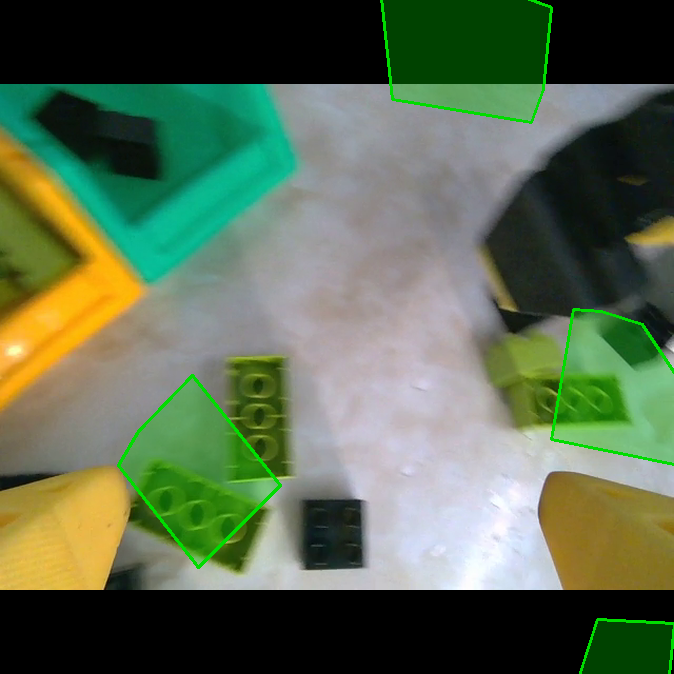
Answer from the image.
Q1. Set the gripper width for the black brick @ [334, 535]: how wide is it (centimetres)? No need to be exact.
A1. The black brick @ [334, 535] is roughly 3 cm across.

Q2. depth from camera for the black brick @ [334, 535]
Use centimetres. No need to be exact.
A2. From the viewpoint of this photo, the black brick @ [334, 535] is 20 cm away.

